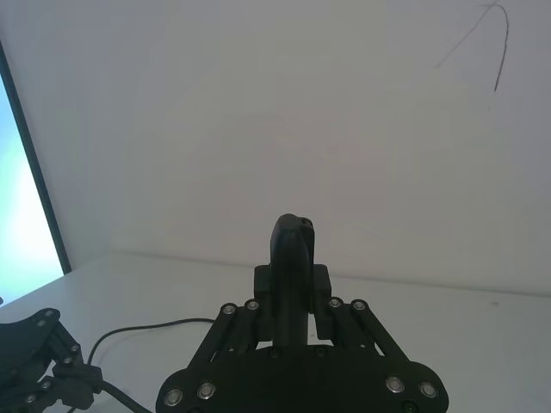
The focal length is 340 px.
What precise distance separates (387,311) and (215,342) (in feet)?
1.596

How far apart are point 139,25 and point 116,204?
41.5 cm

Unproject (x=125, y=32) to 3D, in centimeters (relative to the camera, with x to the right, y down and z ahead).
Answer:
(-30.6, -35.1, 67.5)

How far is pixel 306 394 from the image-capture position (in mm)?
96

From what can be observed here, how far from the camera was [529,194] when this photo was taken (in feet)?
1.746

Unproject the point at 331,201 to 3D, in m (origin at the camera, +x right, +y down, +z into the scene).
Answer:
(0.104, -0.009, 0.645)

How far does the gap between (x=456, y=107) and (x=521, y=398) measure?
0.402m

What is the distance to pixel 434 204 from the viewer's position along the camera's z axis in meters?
0.585

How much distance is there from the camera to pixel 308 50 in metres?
0.571

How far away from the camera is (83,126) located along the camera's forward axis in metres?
0.791

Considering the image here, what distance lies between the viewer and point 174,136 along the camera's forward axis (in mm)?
715

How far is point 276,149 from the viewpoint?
64.6 cm

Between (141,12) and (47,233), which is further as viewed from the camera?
(47,233)

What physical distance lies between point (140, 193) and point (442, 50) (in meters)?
0.674

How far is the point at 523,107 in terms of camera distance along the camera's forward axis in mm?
496

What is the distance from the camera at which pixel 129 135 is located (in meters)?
0.754

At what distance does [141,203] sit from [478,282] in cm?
73.2

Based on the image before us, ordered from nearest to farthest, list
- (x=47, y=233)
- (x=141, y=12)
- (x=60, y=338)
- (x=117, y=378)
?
(x=60, y=338)
(x=117, y=378)
(x=141, y=12)
(x=47, y=233)

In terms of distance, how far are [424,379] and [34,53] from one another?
98.3cm

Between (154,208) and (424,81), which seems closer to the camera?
(424,81)

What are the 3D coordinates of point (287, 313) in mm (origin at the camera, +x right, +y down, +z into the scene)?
(4, 48, 152)

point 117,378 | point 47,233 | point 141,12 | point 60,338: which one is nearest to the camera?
point 60,338

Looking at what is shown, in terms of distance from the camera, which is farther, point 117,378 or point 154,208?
point 154,208
